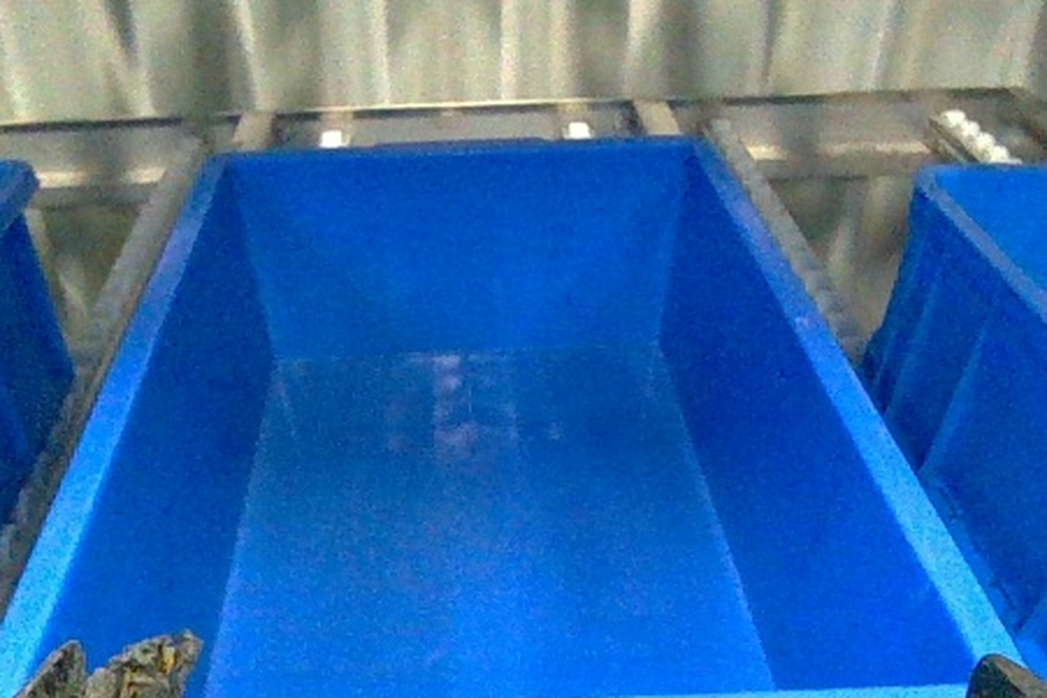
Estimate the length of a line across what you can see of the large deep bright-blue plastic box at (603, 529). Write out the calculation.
True span ≈ 36.0 cm
Opposite edges: (37, 547), (937, 519)
Span in pixels = √((937 - 37)² + (547 - 519)²) = 900 px
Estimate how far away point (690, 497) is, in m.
0.630
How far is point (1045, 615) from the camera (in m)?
0.474
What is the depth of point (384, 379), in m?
0.745
